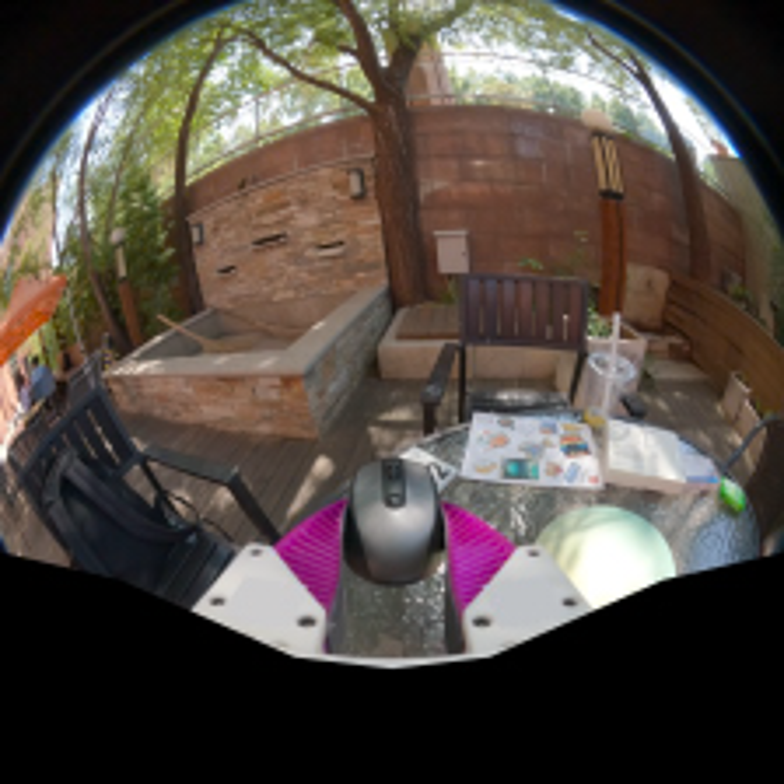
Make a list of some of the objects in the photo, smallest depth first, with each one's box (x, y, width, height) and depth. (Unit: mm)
- green object: [536, 504, 140, 105], 239 mm
- clear plastic cup: [584, 354, 53, 73], 381 mm
- sticker sheet: [462, 413, 144, 77], 435 mm
- black outdoor chair: [420, 273, 168, 161], 1012 mm
- wooden lamp post: [581, 108, 45, 207], 1637 mm
- white utility box: [434, 231, 35, 45], 2764 mm

